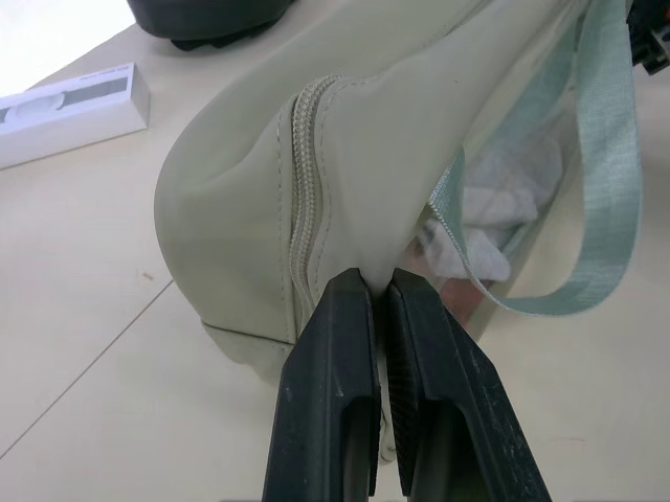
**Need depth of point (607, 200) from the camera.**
15.2 cm

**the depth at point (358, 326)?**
6.9 cm

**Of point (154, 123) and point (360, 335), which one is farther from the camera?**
point (154, 123)

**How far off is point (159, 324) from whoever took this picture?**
25.4 cm

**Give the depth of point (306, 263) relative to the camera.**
11.0 cm

